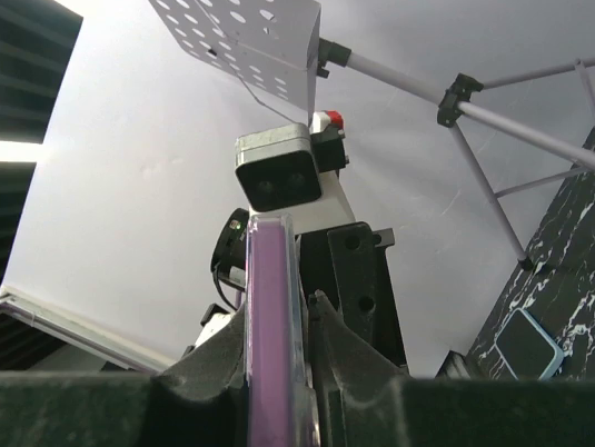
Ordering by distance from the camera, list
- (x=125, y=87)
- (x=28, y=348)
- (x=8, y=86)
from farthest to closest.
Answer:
(x=28, y=348)
(x=8, y=86)
(x=125, y=87)

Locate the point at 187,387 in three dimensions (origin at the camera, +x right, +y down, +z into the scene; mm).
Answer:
(-18, 27, 70)

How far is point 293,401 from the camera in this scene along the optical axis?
0.077 meters

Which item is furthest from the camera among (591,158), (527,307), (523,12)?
(523,12)

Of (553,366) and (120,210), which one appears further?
(120,210)

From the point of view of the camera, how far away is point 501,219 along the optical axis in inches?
26.64

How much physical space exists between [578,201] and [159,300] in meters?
0.794

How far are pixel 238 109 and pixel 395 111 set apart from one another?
293mm

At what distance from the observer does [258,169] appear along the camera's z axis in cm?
23.6

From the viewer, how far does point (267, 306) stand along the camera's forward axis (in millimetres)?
87

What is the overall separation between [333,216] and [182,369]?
18.2 cm

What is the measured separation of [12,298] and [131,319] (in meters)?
0.264

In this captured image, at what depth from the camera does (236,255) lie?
0.313 meters

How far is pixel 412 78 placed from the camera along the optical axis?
1.906 ft

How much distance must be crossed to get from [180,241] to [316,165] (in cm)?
69.9

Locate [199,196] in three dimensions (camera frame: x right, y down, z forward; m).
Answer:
(-0.196, -0.054, 0.873)

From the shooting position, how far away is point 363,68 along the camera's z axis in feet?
1.913

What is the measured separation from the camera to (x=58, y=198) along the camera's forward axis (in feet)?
2.984

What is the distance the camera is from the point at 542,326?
0.622 meters

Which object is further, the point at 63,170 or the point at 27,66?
the point at 27,66

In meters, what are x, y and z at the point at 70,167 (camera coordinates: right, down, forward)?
(-0.469, -0.116, 0.896)

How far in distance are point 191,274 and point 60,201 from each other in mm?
318

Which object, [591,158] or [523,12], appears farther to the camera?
[523,12]
